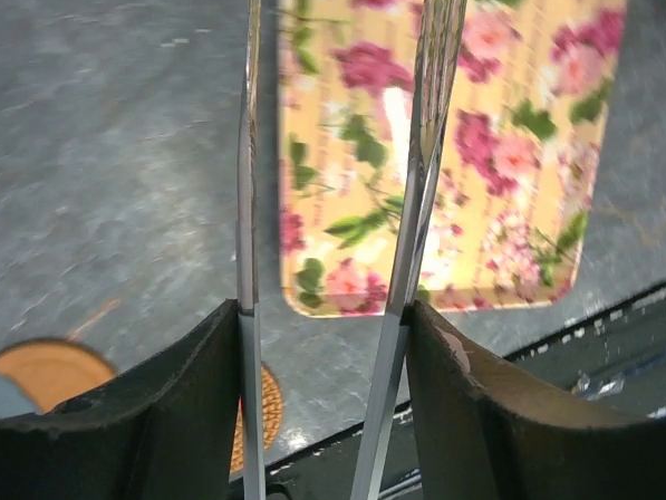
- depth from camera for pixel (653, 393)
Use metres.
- The camera is 0.416 metres from pixel (653, 393).
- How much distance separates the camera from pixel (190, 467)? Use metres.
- I'd estimate 0.086 metres.
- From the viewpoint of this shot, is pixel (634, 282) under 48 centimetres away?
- yes
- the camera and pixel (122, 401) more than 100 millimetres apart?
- no
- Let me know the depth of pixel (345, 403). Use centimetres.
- The camera is 36.3 centimetres from pixel (345, 403).
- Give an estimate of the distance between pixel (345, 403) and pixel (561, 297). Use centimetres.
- Straight line: 17.7 centimetres.
